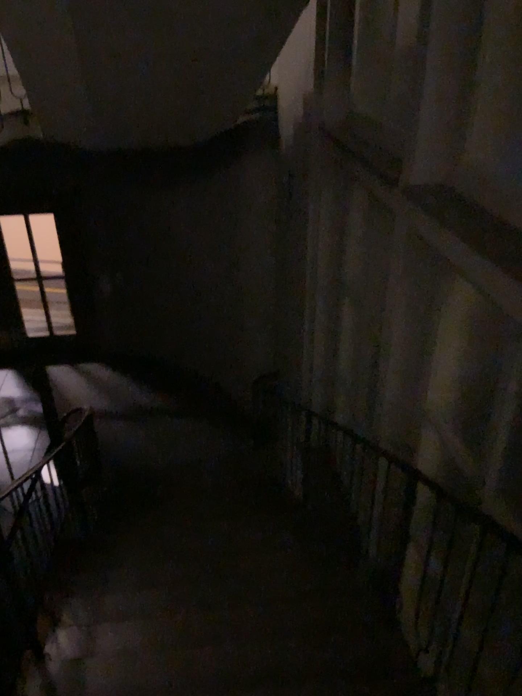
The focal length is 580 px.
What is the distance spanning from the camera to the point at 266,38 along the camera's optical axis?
10.3ft

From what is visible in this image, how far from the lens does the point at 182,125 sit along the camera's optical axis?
13.7ft

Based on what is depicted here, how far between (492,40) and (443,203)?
2.10 ft

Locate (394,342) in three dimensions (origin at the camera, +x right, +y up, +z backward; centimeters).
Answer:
(70, -1, -302)

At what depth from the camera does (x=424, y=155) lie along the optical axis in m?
2.54

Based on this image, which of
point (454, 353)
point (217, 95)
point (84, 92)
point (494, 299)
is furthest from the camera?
point (217, 95)

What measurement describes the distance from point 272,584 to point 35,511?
134cm

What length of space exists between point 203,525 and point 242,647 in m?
1.64

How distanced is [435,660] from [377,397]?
1.84 meters

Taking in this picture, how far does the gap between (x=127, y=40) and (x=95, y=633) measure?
9.42 ft

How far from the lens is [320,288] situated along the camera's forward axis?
183 inches

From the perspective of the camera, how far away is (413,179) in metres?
2.60

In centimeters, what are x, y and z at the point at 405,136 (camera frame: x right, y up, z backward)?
(68, 96, -274)

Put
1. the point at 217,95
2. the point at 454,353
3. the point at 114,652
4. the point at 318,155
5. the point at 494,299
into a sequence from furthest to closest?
the point at 318,155, the point at 217,95, the point at 454,353, the point at 114,652, the point at 494,299

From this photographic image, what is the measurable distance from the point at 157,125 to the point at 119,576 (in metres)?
3.00

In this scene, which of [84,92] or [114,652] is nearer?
[114,652]

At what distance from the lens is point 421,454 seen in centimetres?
316

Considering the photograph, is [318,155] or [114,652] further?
[318,155]

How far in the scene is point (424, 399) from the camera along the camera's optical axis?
312cm

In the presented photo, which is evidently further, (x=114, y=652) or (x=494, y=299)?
(x=114, y=652)

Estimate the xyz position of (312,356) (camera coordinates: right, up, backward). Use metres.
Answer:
(0.45, -0.13, -4.94)

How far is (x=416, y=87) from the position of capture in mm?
2502

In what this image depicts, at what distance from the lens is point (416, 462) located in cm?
321
